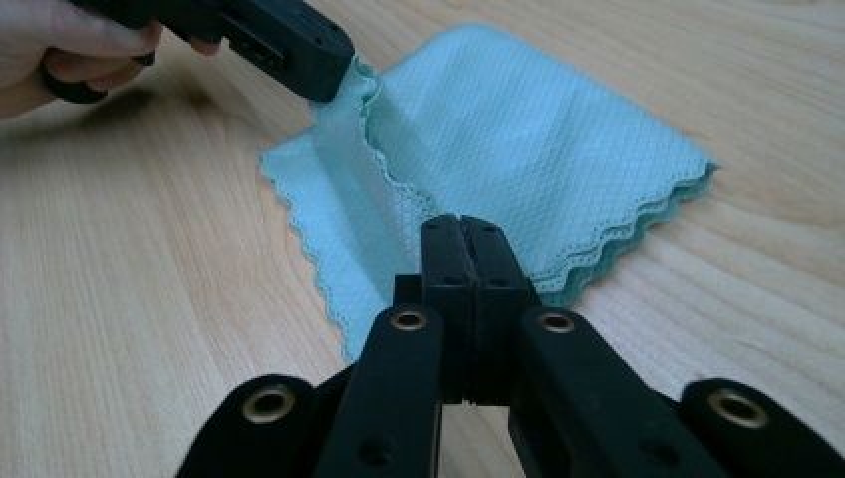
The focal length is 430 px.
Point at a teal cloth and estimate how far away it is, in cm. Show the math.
Position in the image: (479, 134)
Endpoints: (308, 252), (630, 104)
Size in pixels = √((630 − 308)² + (252 − 104)²) = 354 px
True size ≈ 12.1 cm
Depth = focal length × true size ÷ size in pixels = 430 × 12.1 ÷ 354 = 14.7 cm
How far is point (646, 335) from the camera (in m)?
0.117
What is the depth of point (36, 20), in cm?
14.4
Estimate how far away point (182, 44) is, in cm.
25.6
